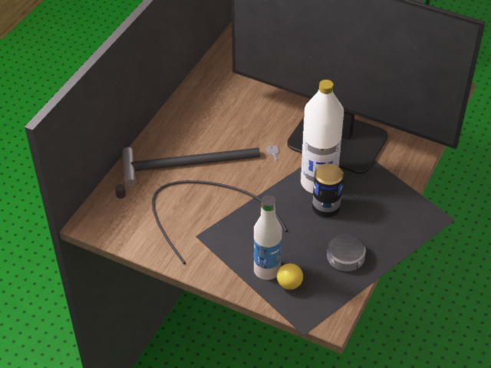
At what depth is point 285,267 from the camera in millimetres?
2081

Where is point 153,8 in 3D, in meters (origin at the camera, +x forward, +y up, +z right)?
(2.280, 0.417, -0.220)

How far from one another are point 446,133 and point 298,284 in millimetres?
508

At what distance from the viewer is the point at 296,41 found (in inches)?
88.80

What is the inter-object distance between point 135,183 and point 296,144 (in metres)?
0.414

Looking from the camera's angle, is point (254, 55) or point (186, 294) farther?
point (186, 294)

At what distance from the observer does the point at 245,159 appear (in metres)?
2.374

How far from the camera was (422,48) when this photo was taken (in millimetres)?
2091

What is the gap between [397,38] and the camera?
210.6 centimetres

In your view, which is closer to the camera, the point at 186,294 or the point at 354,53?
the point at 354,53

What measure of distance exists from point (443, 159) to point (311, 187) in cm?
139.3

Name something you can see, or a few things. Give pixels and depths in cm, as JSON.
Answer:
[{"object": "bottle", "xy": [321, 133], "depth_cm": 214.7}]

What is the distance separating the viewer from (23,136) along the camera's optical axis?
11.954 feet

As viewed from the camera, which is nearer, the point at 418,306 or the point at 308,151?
the point at 308,151

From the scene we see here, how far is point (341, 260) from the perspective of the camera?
2.117 metres

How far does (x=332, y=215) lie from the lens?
88.14 inches

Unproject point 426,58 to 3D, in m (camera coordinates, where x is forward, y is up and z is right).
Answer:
(2.104, 0.275, 0.396)

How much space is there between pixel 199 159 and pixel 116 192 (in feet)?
0.730
